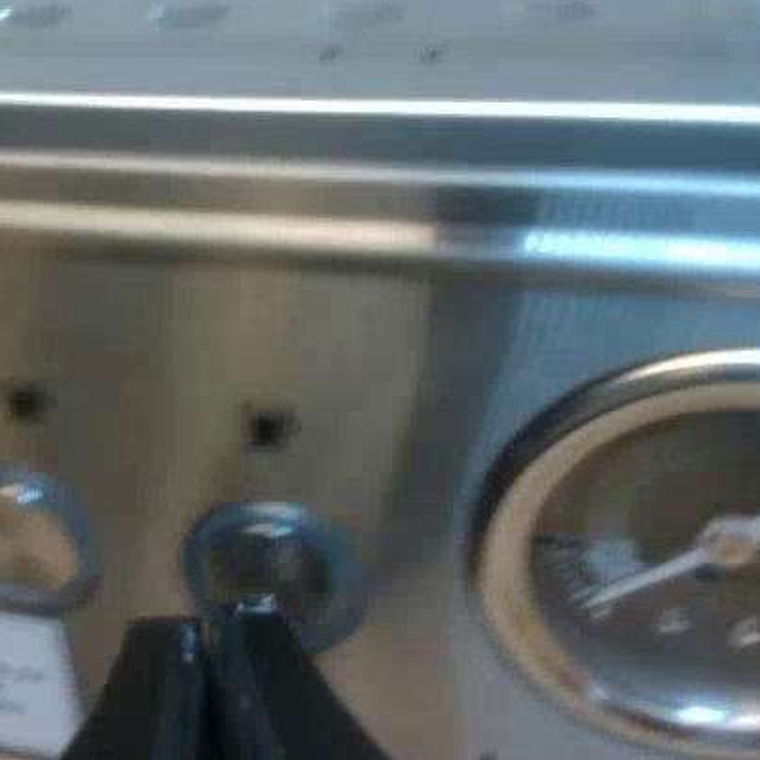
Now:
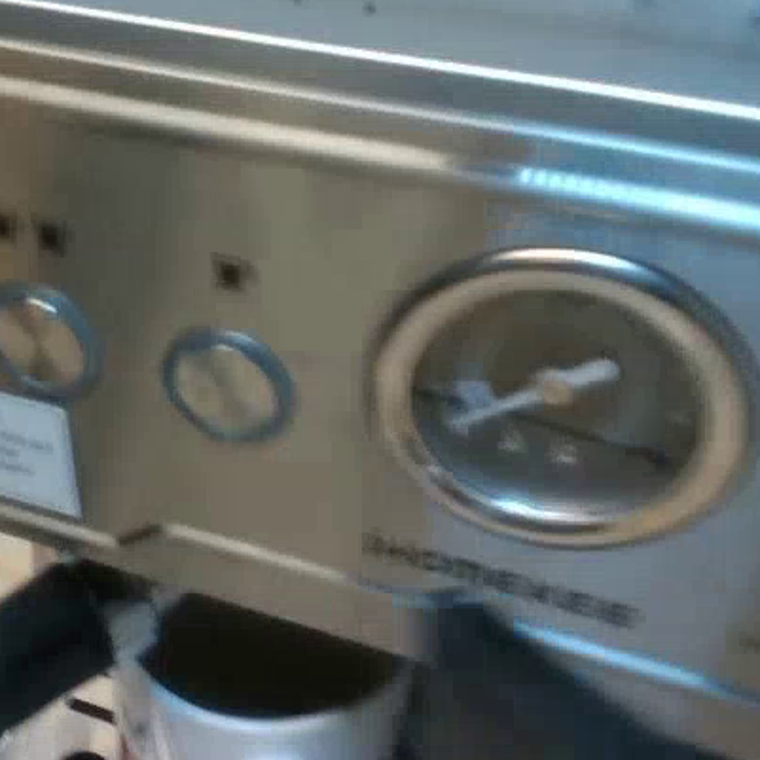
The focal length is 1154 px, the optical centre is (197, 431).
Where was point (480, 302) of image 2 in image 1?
[616, 433]
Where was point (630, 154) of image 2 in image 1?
out of view
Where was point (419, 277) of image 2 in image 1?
[527, 407]
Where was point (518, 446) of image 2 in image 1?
[683, 627]
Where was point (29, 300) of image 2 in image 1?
[0, 488]
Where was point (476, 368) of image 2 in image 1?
[615, 525]
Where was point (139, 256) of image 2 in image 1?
[139, 416]
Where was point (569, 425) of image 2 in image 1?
[755, 591]
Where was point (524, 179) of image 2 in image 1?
[671, 254]
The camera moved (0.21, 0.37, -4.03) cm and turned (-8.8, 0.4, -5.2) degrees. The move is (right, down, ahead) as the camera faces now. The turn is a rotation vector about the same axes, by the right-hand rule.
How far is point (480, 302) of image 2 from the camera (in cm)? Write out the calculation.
In image 1: (616, 433)
Lens distortion: small
Without the rotation = (616, 433) rotated by (8.8, -0.4, 5.2) degrees = (617, 293)
Disparity in x = 617 − 480 = 137 px
Pixels from centre = 617 − 197 = 420 px
Depth = (focal length × move right − pixels from centre × move ahead) ÷ disparity = (1154 × 0.21 − 420 × (-4.03)) ÷ 137 = (242.34 − (-1692.6)) ÷ 137 = 1934.94 ÷ 137 = 14.1 cm
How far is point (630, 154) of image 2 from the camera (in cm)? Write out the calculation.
In image 1: out of view, so can't triangulate
Depth by eye ≈ 12.4 cm
